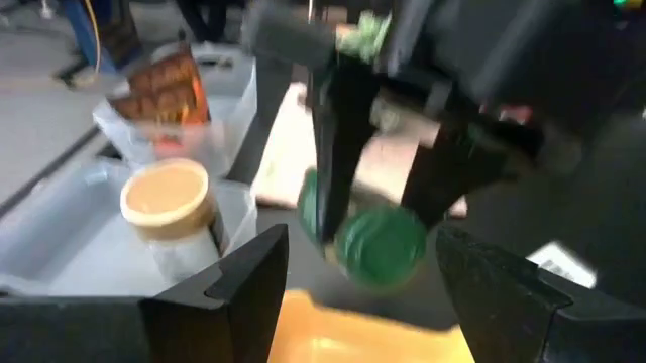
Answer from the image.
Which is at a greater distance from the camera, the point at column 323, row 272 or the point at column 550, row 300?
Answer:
the point at column 323, row 272
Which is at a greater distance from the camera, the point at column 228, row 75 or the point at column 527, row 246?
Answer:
the point at column 228, row 75
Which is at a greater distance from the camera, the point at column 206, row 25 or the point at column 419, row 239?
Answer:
the point at column 206, row 25
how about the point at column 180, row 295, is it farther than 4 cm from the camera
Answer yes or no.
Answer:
yes
